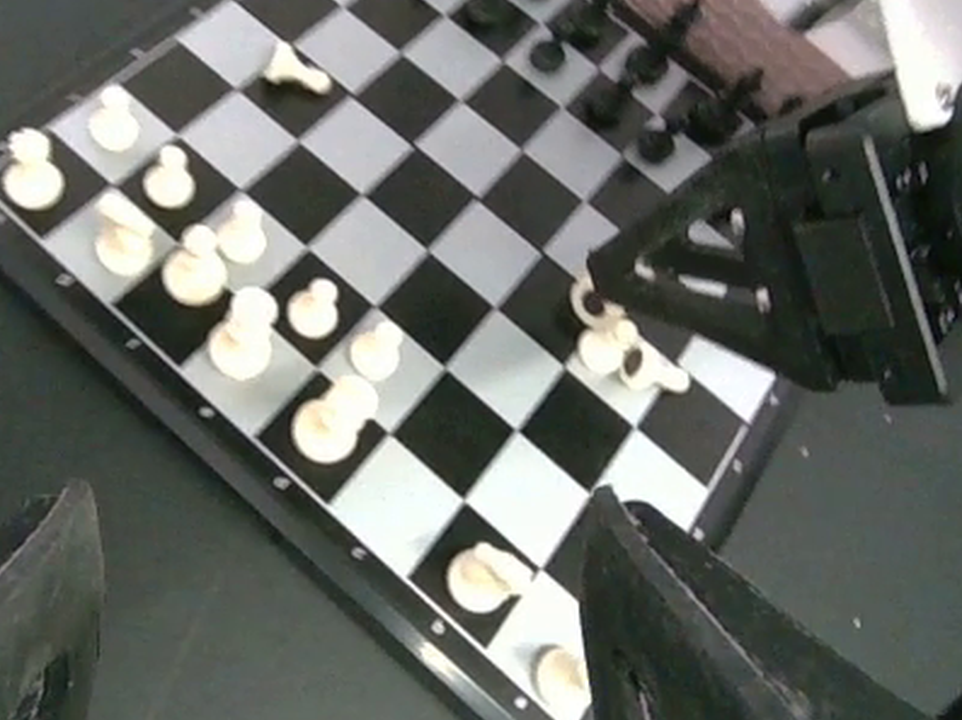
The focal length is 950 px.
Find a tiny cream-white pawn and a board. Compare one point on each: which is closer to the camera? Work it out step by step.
Tiny cream-white pawn: at (32, 180), depth: about 31.2 cm
Board: at (447, 185), depth: about 35.9 cm
Depths: 31.2 < 35.9
Closer to the camera: tiny cream-white pawn
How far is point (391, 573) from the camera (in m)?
0.285
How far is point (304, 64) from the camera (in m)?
0.371
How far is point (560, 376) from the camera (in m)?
0.331
